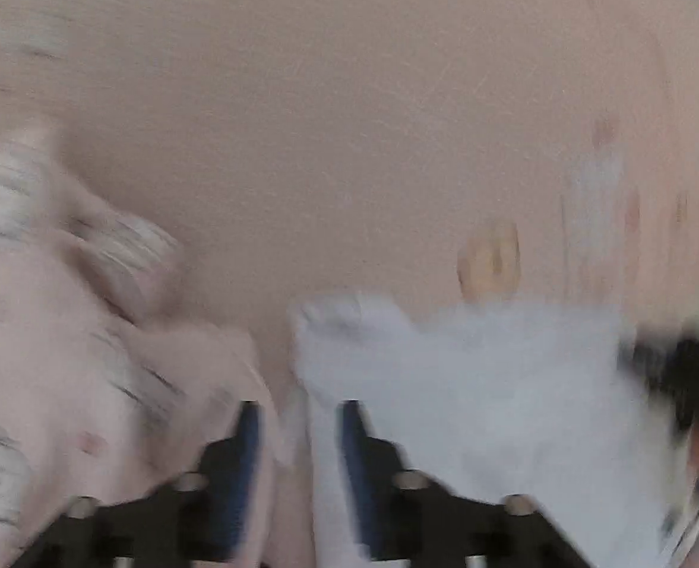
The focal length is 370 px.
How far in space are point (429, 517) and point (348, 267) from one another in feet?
0.570

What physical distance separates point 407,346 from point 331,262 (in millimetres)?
77

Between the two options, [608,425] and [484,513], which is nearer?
[484,513]

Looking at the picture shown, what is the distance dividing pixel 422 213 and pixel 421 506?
7.70 inches

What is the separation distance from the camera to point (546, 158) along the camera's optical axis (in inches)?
10.14

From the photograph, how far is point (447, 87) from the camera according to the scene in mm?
187

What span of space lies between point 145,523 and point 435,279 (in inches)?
9.40

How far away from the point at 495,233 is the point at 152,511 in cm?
28.6

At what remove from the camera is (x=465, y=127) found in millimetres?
210

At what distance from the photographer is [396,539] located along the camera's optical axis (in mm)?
66

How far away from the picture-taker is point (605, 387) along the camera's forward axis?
315 mm

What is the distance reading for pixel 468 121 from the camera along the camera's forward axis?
208mm

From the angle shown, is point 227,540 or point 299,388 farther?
point 299,388

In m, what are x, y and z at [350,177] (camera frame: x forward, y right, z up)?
(0.200, 0.001, 0.060)

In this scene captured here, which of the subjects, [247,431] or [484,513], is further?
[247,431]

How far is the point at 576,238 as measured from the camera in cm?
33.6

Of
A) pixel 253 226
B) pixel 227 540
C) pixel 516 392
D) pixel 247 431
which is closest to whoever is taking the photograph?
pixel 227 540

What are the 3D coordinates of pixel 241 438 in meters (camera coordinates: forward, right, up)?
(0.090, -0.029, -0.042)

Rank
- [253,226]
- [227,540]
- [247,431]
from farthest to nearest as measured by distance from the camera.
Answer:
[253,226], [247,431], [227,540]

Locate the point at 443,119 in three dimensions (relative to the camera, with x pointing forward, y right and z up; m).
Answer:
(0.200, 0.059, 0.100)

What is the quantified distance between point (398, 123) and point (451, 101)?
0.127 ft

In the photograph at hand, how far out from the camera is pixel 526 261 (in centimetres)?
30.4

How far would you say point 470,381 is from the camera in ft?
0.824
